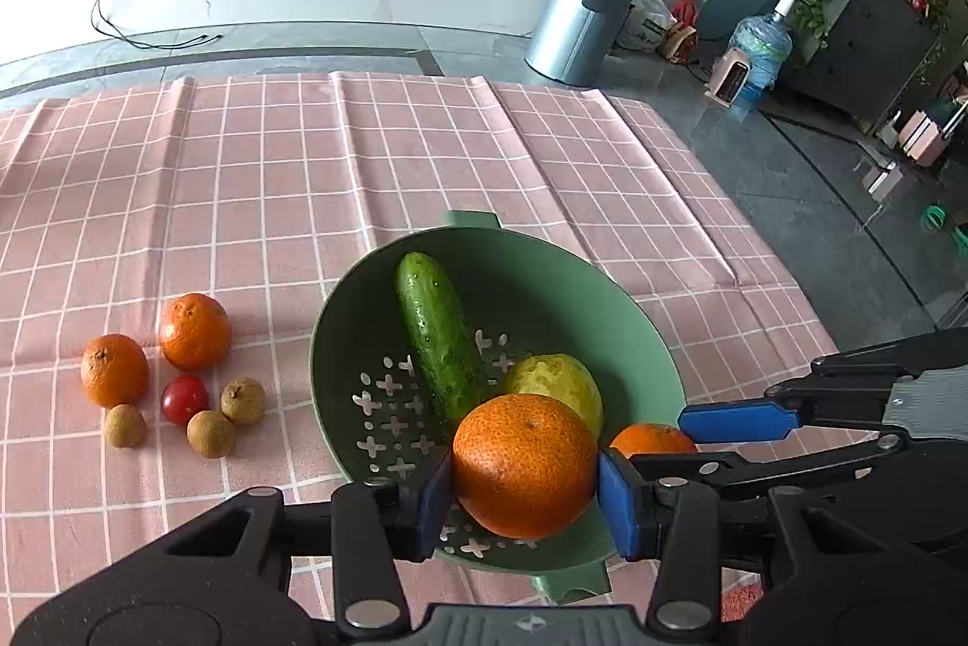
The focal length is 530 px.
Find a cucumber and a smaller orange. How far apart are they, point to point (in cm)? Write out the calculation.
Cucumber: pixel (450, 363), depth ≈ 26.3 cm
Smaller orange: pixel (114, 367), depth ≈ 22.1 cm
Gap across the image ≈ 18.5 cm
Depth gap = 26.3 − 22.1 = 4.2 cm
Total distance = √(gap across the image² + depth gap²) = √(18.5² + 4.2²) = 19.0 cm
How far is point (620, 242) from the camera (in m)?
0.471
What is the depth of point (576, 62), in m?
1.488
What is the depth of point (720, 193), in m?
0.608
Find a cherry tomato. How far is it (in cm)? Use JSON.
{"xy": [185, 396], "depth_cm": 23.9}
